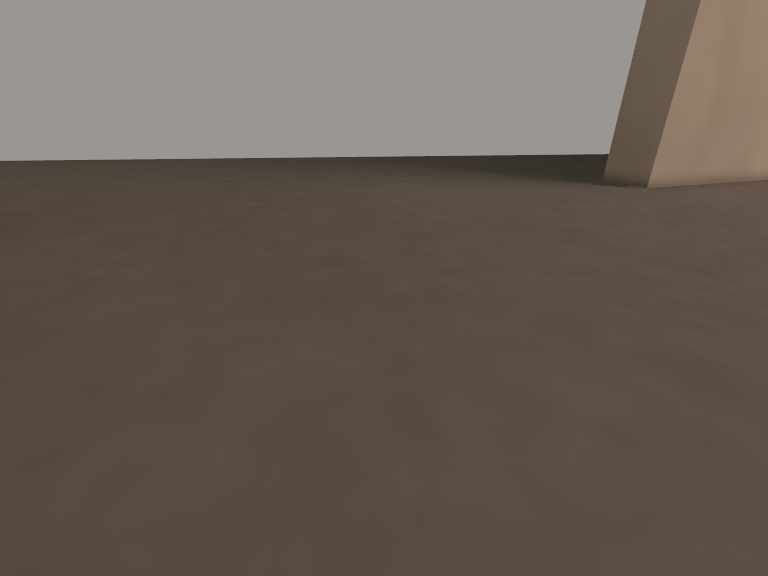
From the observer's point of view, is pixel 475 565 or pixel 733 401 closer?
pixel 475 565

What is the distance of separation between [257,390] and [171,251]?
297mm

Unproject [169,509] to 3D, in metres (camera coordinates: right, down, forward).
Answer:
(-0.090, 0.093, 0.172)

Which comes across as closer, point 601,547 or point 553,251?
point 601,547

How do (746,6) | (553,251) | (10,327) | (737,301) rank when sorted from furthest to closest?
(746,6) → (553,251) → (737,301) → (10,327)

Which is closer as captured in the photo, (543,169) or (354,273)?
(354,273)

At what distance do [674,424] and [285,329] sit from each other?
0.846 feet

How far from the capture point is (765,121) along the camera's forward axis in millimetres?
1202

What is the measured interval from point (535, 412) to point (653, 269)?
1.121 feet

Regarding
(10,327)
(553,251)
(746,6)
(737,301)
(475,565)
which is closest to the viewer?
(475,565)

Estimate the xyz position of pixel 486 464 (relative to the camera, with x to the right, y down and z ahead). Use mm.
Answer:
(50, 86, 201)

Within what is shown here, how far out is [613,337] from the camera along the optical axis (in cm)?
32.4

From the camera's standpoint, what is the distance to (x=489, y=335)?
0.319m

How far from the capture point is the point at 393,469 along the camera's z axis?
7.72 inches

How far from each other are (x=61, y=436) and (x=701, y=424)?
344mm

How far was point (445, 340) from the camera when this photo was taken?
0.310 m

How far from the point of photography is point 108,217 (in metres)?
0.595

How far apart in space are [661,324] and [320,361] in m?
0.287

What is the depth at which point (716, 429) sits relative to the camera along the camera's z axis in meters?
0.231

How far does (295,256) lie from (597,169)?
1.318m

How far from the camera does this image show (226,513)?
0.563 ft

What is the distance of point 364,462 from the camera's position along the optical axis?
0.654 feet

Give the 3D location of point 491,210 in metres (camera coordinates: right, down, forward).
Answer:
(0.193, -0.139, 0.740)
